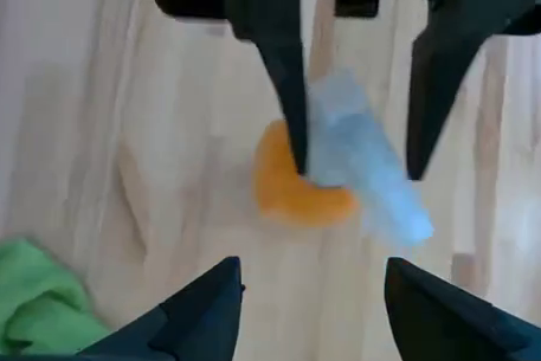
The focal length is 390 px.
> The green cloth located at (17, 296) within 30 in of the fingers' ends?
yes
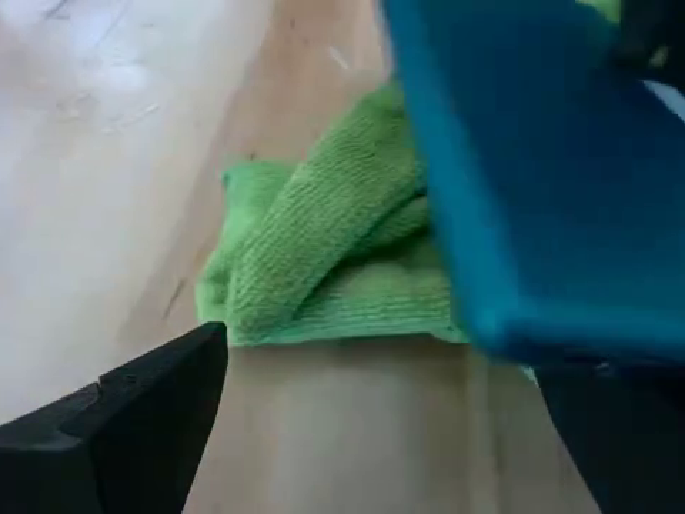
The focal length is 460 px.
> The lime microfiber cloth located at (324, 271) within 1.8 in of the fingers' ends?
yes
